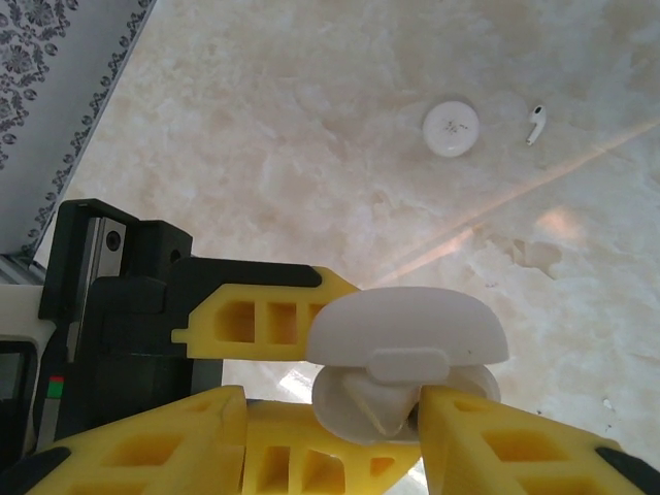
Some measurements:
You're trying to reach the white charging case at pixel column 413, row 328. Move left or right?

Right.

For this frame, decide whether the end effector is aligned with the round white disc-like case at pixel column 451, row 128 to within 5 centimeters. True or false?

False.

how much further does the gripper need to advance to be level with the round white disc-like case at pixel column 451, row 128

29.8 centimeters.

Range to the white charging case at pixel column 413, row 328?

8.4 centimeters.

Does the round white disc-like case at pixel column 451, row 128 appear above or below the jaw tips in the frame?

Above.

